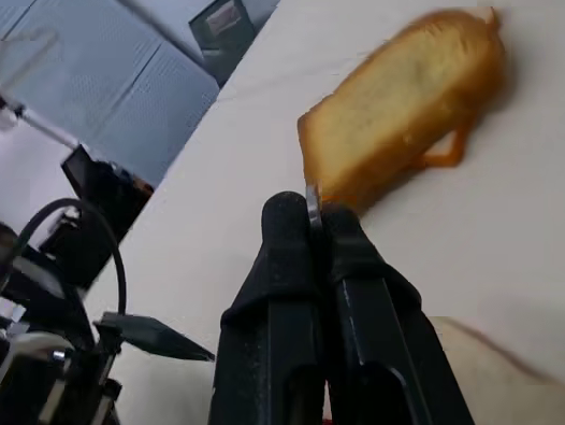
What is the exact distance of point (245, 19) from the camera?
1.020 meters

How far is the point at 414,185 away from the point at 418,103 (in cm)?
4.7

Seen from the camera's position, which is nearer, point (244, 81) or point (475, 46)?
point (475, 46)

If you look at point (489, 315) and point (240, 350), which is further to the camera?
point (489, 315)

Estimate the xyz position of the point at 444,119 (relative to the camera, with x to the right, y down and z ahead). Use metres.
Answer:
(0.088, -0.050, 0.230)

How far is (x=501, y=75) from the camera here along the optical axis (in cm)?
22.5

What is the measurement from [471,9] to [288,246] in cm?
30.9

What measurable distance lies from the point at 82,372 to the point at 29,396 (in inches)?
1.12

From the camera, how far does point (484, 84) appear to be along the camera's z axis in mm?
224

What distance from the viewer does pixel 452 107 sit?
227mm

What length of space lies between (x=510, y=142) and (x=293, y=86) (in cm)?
30.8

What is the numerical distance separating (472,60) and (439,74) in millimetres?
19

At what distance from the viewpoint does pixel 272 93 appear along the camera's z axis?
52.9cm

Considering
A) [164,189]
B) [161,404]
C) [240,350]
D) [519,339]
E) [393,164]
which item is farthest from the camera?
[164,189]

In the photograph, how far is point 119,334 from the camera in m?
0.224

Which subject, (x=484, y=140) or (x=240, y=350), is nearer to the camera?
(x=240, y=350)

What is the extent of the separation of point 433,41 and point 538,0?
70 mm

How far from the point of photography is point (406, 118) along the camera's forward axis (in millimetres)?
241

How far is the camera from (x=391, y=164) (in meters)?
0.247

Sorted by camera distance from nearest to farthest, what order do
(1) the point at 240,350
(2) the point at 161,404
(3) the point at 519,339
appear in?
(1) the point at 240,350 < (3) the point at 519,339 < (2) the point at 161,404

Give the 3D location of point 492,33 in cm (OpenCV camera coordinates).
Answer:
(11.6, -9.9, 23.2)

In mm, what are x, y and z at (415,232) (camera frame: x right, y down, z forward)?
(71, 11, 231)

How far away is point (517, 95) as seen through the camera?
9.15 inches
